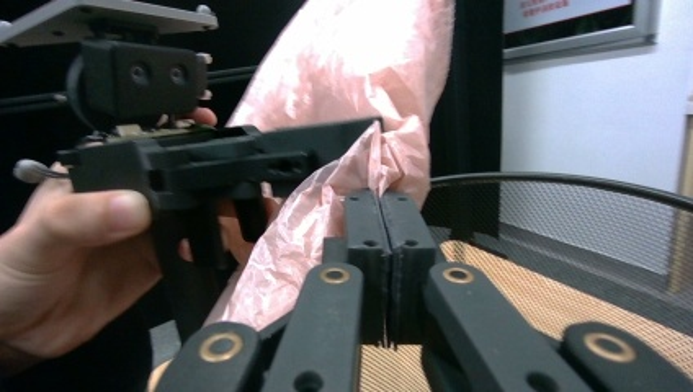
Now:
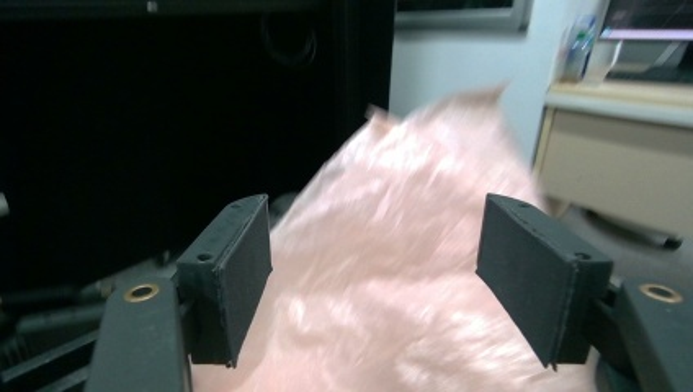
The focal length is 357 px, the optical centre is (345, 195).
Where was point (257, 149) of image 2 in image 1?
hidden
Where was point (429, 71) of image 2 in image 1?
[542, 96]
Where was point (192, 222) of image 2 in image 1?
hidden
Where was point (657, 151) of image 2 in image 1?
out of view
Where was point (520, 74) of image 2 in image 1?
[652, 85]
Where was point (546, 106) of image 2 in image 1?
[691, 116]
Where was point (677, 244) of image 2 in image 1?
out of view
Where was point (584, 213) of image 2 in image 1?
out of view
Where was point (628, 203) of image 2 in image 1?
out of view
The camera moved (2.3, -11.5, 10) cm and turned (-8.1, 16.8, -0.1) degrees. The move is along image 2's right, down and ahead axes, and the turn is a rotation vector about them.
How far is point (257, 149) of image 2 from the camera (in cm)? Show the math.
Same point in image 1: hidden, so can't triangulate
Depth by eye: about 155.8 cm
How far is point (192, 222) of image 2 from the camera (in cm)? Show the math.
Same point in image 1: hidden, so can't triangulate
Depth by eye: about 146.7 cm
